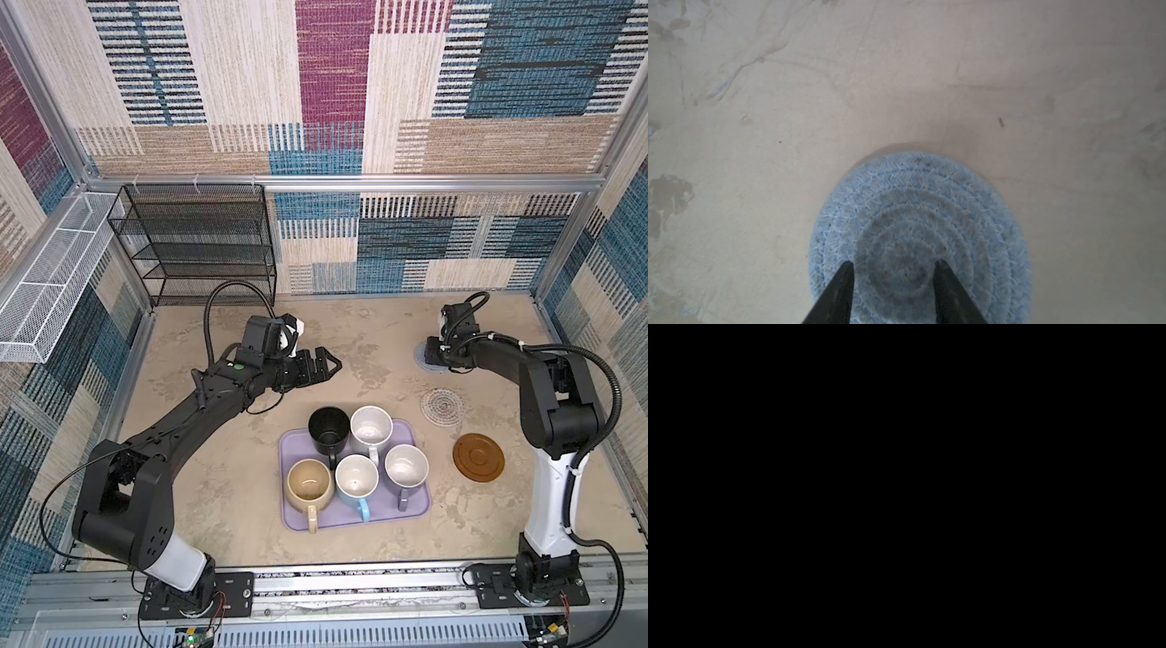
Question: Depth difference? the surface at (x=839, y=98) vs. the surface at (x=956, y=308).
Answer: About 5.1 cm.

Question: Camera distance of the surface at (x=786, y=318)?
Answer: 11.1 cm.

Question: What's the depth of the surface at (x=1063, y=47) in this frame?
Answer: It's 10.9 cm away.

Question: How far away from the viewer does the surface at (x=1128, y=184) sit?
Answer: I'd estimate 10.1 cm.

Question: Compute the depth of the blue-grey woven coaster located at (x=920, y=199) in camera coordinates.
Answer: I'd say 10.4 cm.

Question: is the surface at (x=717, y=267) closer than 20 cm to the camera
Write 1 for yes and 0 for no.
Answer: 1

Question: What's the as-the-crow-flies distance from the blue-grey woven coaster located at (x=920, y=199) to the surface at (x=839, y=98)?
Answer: About 7.4 cm, straight-line.

